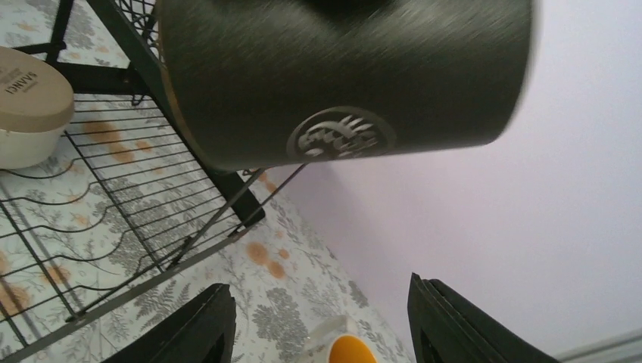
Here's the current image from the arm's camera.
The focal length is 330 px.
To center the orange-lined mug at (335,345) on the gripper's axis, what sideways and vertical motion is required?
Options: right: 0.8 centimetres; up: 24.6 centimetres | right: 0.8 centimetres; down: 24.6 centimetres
right: 0.8 centimetres; down: 24.6 centimetres
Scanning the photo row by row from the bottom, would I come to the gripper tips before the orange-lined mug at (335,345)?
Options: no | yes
no
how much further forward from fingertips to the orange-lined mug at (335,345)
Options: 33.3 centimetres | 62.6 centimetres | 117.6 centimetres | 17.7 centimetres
17.7 centimetres
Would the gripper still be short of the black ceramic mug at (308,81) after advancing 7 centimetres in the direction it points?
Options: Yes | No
No
